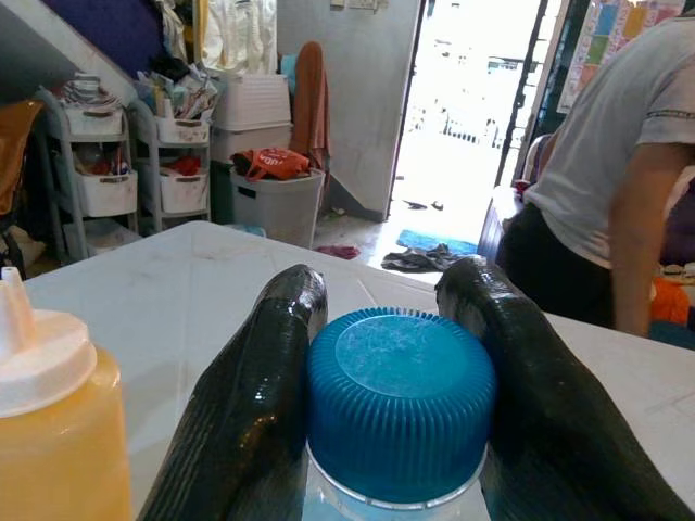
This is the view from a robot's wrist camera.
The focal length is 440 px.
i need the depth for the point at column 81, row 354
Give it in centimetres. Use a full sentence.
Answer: Seen from the camera, the point at column 81, row 354 lies at a depth of 14.6 centimetres.
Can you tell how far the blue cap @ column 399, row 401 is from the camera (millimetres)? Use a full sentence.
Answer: In this image, the depth of the blue cap @ column 399, row 401 is roughly 60 millimetres.
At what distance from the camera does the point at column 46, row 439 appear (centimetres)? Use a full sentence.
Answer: The point at column 46, row 439 lies at roughly 13.0 centimetres from the camera.
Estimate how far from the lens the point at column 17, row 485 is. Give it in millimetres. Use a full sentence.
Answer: The camera is separated from the point at column 17, row 485 by 129 millimetres.
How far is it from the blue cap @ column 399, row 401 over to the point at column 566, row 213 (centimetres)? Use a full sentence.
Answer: The point at column 566, row 213 lies at a distance from the blue cap @ column 399, row 401 of about 94.9 centimetres.
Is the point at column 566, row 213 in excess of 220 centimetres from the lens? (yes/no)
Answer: no
